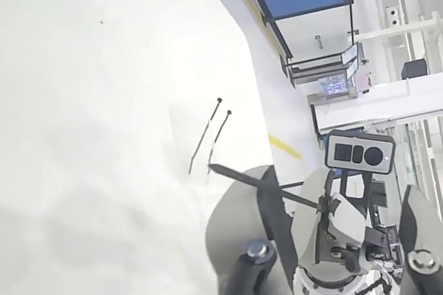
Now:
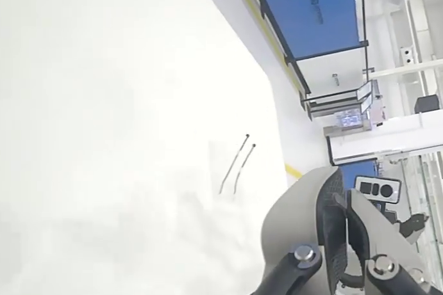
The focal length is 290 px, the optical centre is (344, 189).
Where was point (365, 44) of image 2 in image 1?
[349, 1]
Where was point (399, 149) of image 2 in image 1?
[385, 117]
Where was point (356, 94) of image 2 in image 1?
[340, 58]
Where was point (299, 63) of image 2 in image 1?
[279, 23]
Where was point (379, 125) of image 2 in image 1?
[365, 92]
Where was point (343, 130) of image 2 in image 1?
[328, 98]
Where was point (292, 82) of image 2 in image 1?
[271, 44]
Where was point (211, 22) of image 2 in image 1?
out of view
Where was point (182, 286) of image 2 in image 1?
[147, 288]
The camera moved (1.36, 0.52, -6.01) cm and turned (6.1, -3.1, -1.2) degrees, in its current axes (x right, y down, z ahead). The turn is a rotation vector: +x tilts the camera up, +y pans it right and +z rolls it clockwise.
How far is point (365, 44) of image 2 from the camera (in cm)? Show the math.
In image 1: (349, 1)
Lens distortion: small
With the camera's turn undone = (349, 1) rotated by (-6.1, 3.1, 1.2) degrees = (367, 42)
Shift in x = 367 - 365 = 2 px, too small to triangulate
Estimated depth ≈ 310.0 cm
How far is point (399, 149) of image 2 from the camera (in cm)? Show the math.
In image 1: (385, 117)
Lens distortion: small
With the camera's turn undone = (385, 117) rotated by (-6.1, 3.1, 1.2) degrees = (401, 150)
Shift in x = 401 - 399 = 2 px, too small to triangulate
Estimated depth ≈ 383.3 cm
